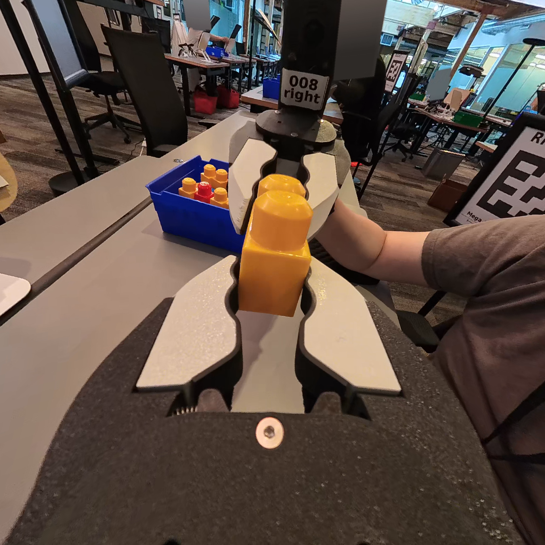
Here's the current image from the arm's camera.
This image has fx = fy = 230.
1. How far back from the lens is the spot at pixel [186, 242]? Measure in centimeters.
47.7cm
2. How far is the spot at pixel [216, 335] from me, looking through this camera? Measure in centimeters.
7.7cm
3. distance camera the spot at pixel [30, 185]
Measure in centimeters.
170.8cm
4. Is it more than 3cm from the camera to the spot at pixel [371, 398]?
Yes
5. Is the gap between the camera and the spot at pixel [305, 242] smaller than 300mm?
Yes
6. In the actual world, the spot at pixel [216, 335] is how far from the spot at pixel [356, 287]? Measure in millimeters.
438mm
